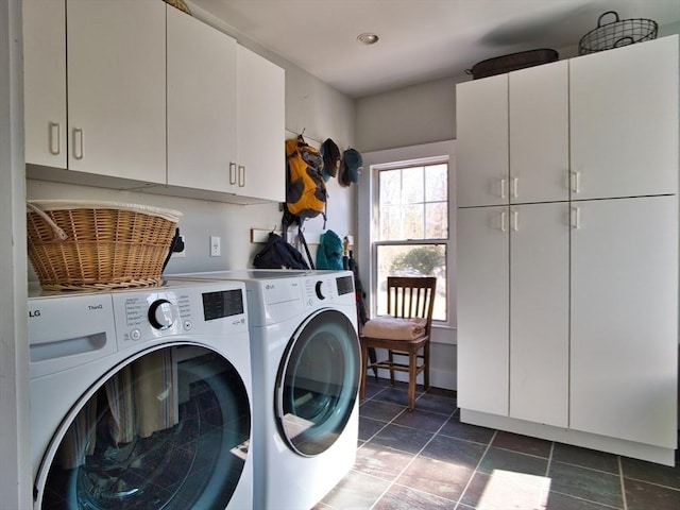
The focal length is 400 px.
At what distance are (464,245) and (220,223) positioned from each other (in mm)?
1502

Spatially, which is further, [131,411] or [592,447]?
[592,447]

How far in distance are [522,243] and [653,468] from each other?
129 cm

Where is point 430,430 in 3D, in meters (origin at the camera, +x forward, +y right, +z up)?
(2.42, 0.55, -1.07)

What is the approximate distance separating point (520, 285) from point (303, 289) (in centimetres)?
144

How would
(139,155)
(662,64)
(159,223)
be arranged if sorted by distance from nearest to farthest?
1. (159,223)
2. (139,155)
3. (662,64)

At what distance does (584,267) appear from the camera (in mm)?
2166

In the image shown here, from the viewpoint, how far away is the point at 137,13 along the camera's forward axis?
151 centimetres

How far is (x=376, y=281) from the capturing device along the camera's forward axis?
139 inches

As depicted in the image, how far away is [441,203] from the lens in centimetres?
323

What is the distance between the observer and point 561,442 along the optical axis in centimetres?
226

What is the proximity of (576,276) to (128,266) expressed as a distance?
2.18 meters

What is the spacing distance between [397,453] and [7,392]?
205cm

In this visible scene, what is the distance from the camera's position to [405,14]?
88.9 inches

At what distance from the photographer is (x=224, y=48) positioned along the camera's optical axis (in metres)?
1.87

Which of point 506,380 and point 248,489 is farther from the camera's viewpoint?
point 506,380

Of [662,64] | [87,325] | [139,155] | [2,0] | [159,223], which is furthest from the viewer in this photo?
[662,64]

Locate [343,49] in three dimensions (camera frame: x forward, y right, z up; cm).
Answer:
(265, 2, 137)

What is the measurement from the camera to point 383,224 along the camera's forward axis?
3.52 meters

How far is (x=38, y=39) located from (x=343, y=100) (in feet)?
8.14

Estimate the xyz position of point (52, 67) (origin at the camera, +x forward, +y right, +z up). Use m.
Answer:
(1.28, -0.92, 0.60)

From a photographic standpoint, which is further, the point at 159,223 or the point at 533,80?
the point at 533,80

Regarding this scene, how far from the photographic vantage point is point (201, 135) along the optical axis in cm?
177
